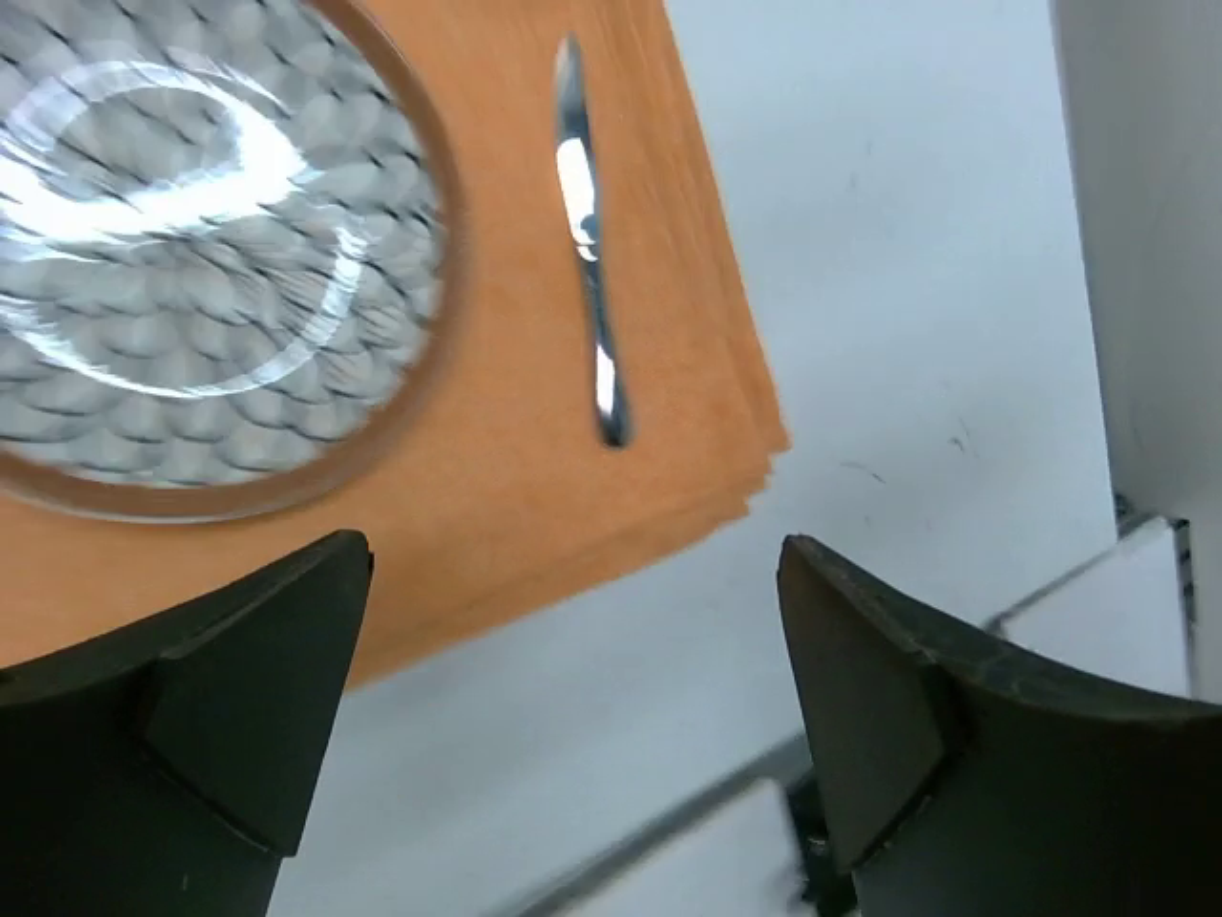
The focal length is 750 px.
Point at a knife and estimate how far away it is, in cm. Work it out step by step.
Location: (575, 151)
Endpoints: (560, 44), (613, 445)
Size in the image = sqrt((613 - 560)^2 + (445 - 44)^2) = 404 px
True size ≈ 17.9 cm
Distance from the camera = focal length * true size / size in the image = 750 * 17.9 / 404 = 33.2 cm
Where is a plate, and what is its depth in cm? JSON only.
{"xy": [231, 214], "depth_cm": 27.7}
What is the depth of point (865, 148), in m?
0.414
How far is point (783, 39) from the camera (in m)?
0.384
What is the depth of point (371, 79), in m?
0.275
